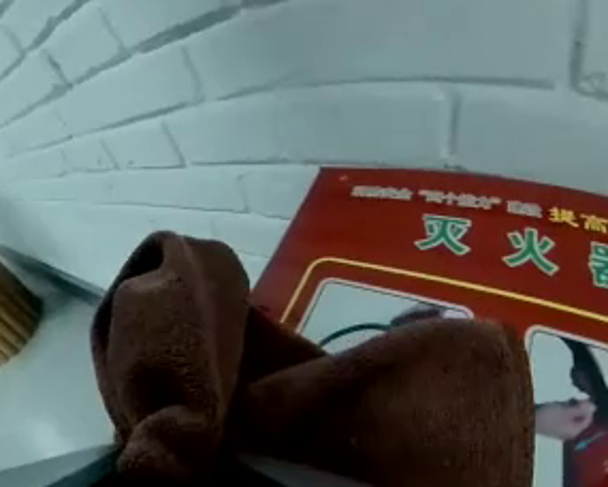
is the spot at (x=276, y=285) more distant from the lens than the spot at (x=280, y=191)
no
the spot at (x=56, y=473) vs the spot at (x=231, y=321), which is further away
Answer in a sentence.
The spot at (x=231, y=321), it's more distant.
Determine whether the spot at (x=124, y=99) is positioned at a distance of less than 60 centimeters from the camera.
yes
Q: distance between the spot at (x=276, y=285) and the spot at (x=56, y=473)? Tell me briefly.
Around 11.0 centimeters.
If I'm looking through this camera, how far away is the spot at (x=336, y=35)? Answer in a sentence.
The camera is 19.4 centimeters from the spot at (x=336, y=35).
